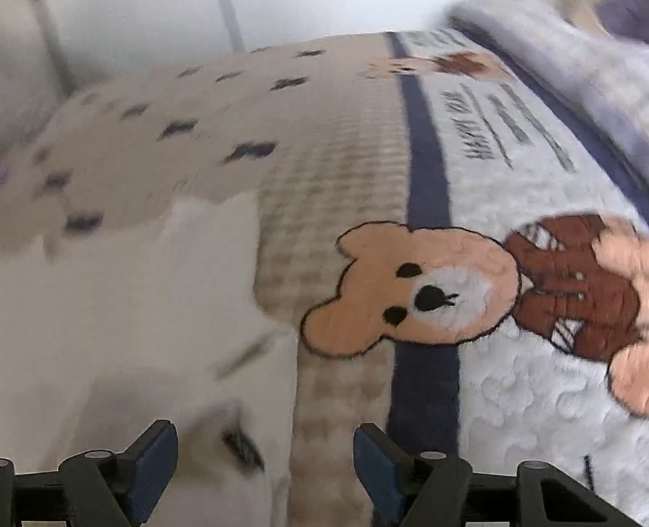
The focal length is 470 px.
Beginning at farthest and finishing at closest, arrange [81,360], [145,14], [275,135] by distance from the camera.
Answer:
[145,14] > [275,135] > [81,360]

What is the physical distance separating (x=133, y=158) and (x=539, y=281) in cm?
51.3

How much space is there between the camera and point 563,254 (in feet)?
0.904

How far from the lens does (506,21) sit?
724 millimetres

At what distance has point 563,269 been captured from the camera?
0.263 meters

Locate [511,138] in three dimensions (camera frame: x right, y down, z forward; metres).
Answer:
(0.194, -0.133, 0.454)

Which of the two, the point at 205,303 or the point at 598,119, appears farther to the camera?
the point at 598,119

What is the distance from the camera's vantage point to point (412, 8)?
4.887 ft

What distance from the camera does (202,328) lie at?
0.255 meters

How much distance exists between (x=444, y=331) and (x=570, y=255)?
0.109 m

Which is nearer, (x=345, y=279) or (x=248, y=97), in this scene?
(x=345, y=279)

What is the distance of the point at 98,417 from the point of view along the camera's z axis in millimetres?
212

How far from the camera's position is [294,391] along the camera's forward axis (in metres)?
0.225

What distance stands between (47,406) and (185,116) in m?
0.579

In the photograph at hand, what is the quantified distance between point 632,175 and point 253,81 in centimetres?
66.3

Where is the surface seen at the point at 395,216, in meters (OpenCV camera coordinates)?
(0.052, -0.035, 0.347)

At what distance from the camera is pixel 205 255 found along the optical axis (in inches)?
11.99

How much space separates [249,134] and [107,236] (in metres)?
0.247

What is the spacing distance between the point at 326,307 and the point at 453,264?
8.3cm

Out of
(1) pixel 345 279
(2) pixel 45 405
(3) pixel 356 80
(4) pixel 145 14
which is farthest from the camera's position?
(4) pixel 145 14

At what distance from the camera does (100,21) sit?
1613 millimetres

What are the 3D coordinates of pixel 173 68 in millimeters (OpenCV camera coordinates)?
(-383, -531, 1146)
